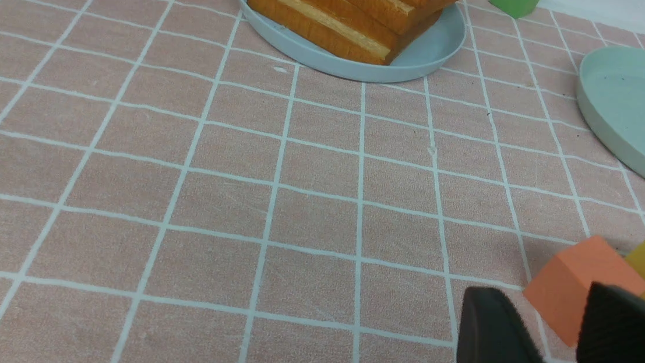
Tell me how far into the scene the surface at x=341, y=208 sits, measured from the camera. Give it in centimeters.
27.0 cm.

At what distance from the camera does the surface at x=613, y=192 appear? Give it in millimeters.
336 mm.

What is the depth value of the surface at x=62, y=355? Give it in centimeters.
18.8 cm.

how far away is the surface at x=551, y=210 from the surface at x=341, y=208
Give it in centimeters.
13.2 cm.

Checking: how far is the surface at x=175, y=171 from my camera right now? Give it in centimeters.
26.2 cm.

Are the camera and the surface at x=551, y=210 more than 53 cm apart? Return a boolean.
False

